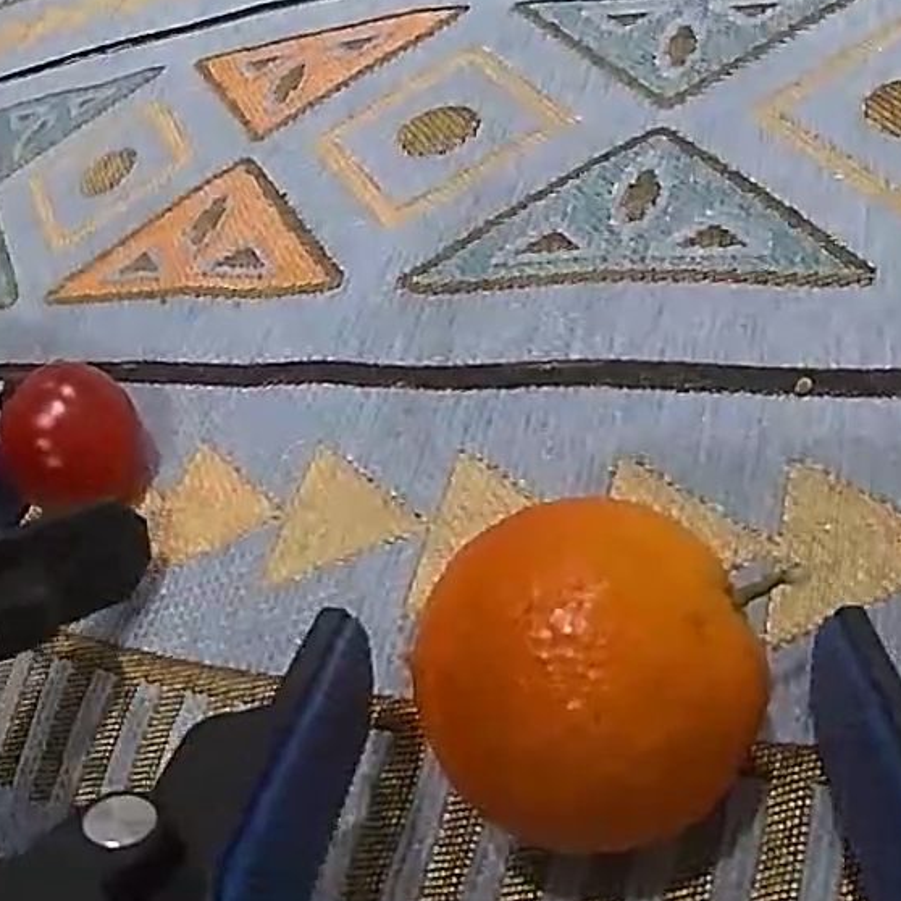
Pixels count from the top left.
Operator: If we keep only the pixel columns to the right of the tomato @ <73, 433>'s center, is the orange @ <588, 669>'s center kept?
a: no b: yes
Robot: b: yes
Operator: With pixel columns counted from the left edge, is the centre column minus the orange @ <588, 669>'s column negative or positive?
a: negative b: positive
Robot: a: negative
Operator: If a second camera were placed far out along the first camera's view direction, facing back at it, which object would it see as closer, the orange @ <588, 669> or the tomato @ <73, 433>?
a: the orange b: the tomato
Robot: b: the tomato
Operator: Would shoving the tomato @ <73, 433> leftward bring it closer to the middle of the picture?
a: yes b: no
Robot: b: no
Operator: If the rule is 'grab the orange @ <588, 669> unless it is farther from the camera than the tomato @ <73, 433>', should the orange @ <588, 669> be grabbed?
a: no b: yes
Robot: b: yes
